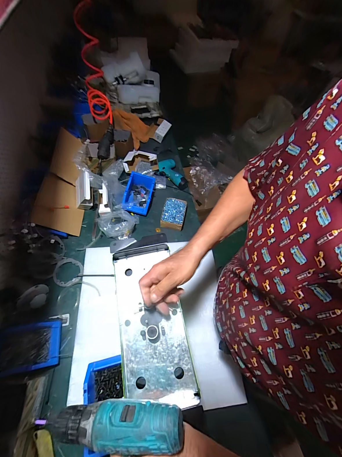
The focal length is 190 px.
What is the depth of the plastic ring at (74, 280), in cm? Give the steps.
Edge pixels: (53, 272), (83, 272)
True size: about 11.4 cm
Size in the image = 83 - 53 = 30 px
Depth = focal length * true size / size in the image = 190 * 11.4 / 30 = 72.2 cm
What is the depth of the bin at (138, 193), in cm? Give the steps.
Edge pixels: (144, 174), (133, 213)
True size: about 18.3 cm
Size in the image = sqrt((144 - 133)^2 + (213 - 174)^2) = 41 px
Depth = focal length * true size / size in the image = 190 * 18.3 / 41 = 84.8 cm
